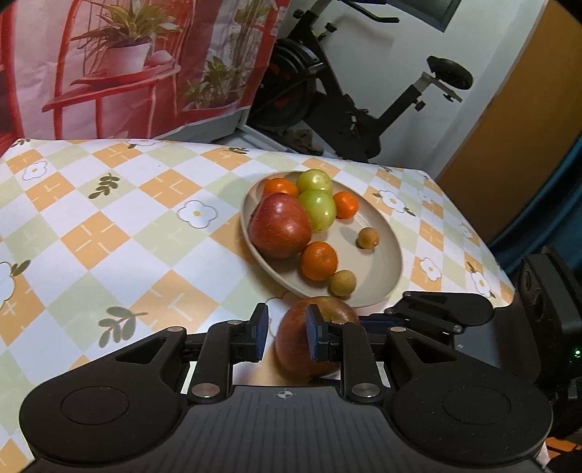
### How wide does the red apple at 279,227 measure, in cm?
5.6

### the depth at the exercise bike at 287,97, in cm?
117.8

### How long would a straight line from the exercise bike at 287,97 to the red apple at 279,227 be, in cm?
117.7

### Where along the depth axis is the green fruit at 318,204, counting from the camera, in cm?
28.6

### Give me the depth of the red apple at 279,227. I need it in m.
0.232

